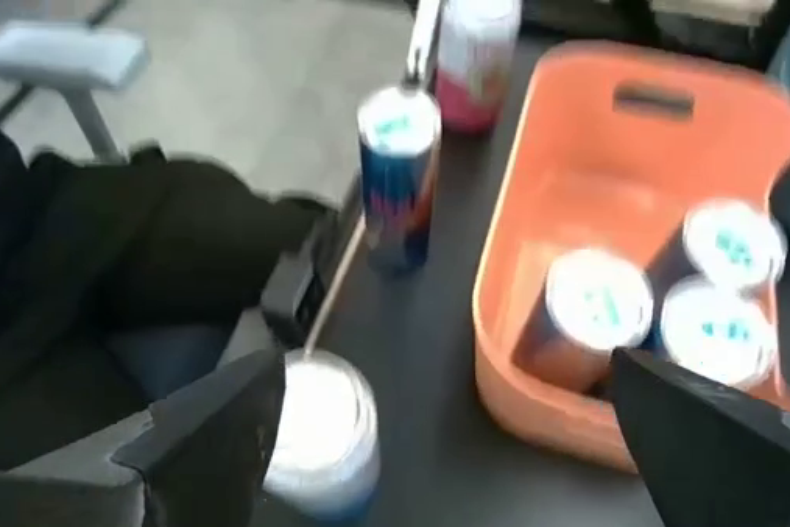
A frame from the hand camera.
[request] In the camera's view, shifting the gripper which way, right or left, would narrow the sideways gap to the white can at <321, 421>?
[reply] left
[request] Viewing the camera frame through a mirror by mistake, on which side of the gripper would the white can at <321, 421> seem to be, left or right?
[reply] right
